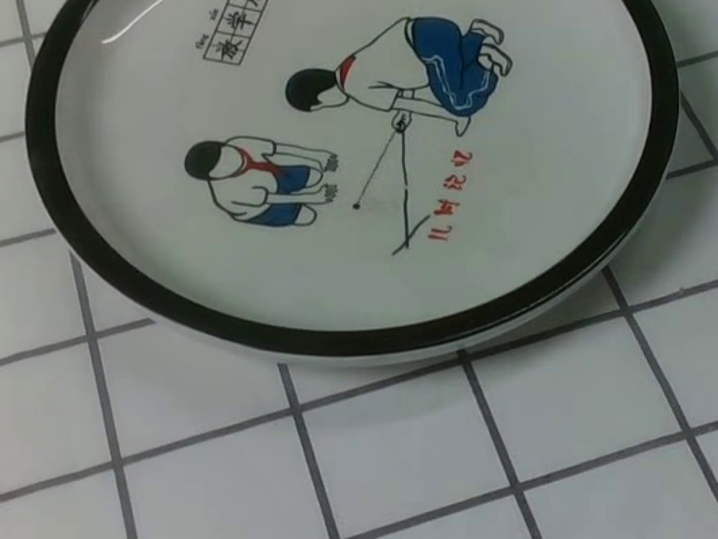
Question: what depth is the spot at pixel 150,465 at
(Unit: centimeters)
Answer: Approx. 32.0 centimeters.

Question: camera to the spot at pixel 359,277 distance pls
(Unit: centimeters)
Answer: Approx. 34.2 centimeters.

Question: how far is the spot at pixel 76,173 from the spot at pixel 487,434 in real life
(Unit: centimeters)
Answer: Approx. 13.8 centimeters.

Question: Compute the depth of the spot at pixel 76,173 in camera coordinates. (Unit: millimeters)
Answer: Approx. 353 millimeters.

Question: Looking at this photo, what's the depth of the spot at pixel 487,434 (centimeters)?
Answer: Approx. 31.9 centimeters.

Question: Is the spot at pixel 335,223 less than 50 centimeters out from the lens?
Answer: Yes.

